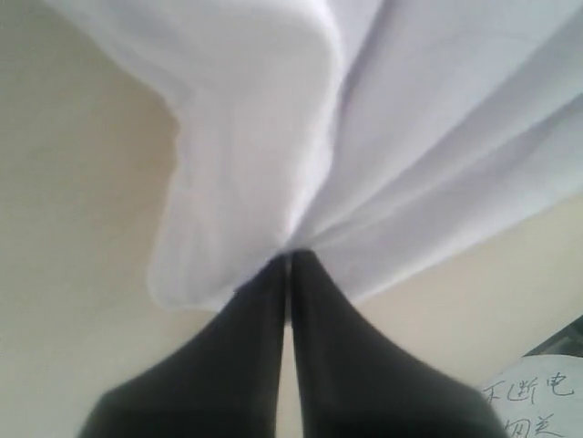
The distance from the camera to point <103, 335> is 12 centimeters.
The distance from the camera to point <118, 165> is 9 centimeters.
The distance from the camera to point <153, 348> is 13 centimeters.
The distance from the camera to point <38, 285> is 10 centimeters.
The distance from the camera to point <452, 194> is 15 centimeters.
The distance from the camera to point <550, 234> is 18 centimeters.
